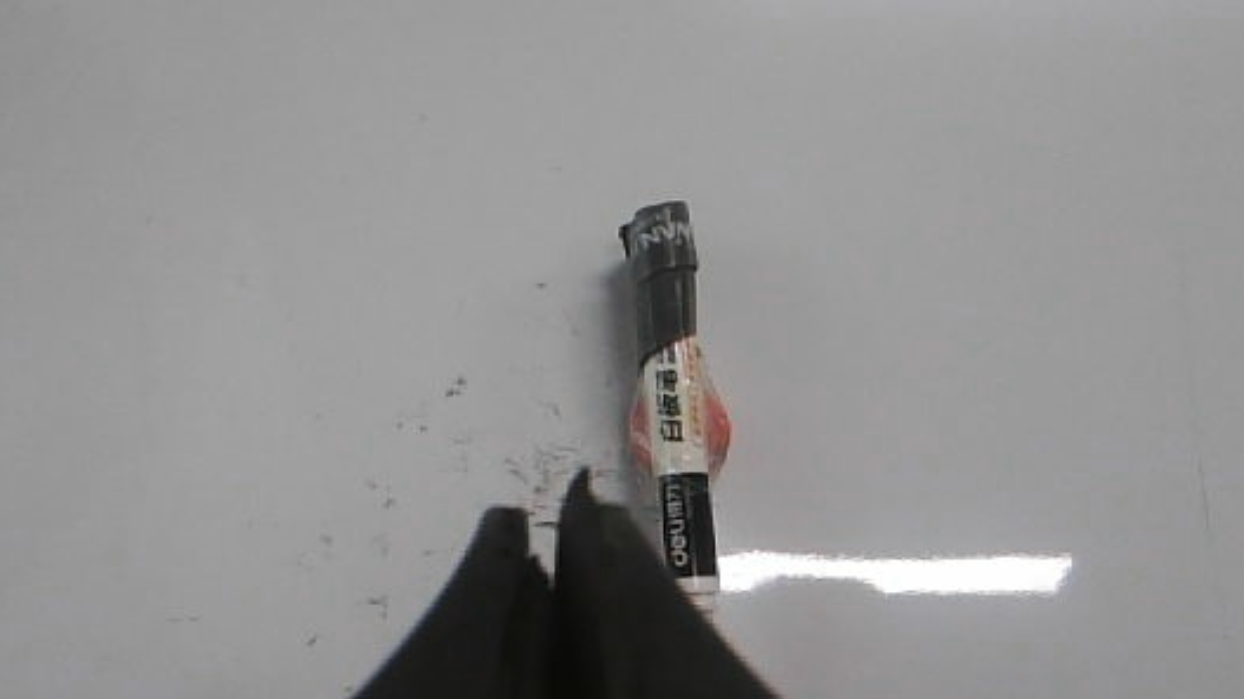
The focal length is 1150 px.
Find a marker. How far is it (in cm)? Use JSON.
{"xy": [681, 423], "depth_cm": 32.2}
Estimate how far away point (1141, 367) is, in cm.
34.5
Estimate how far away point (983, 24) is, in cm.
37.6
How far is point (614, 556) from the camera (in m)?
0.11
